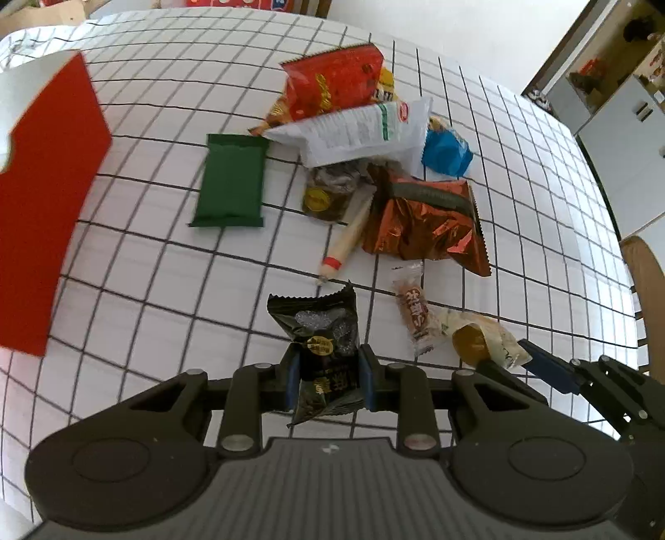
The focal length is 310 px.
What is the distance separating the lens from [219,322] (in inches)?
7.48

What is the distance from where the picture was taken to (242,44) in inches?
11.98

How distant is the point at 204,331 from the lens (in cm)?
18.6

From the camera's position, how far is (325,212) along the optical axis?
0.219m

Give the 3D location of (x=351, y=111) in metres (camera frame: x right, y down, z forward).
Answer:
(0.017, -0.121, 0.204)

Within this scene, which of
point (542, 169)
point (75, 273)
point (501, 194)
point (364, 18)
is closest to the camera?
point (75, 273)

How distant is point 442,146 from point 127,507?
303 mm

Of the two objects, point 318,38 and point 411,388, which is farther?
point 318,38

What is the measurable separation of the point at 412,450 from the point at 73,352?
22.1 centimetres

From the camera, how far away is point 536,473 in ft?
0.137

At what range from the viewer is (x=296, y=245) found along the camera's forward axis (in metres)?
0.220

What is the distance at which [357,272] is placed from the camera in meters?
0.222

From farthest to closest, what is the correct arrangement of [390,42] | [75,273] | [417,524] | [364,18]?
[364,18] > [390,42] > [75,273] > [417,524]

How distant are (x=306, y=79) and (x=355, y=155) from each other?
0.066 m

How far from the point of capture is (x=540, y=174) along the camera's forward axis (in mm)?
327

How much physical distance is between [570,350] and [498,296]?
0.116 metres

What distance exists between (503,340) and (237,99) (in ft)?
1.007

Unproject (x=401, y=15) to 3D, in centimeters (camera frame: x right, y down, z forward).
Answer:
(24.7, -88.0, 75.3)

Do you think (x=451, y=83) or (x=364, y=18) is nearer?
(x=451, y=83)

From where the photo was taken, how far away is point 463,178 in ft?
0.927

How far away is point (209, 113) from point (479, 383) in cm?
29.8

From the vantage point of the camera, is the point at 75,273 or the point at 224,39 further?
the point at 224,39

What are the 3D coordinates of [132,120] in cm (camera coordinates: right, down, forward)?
(-19.3, -15.3, 23.3)
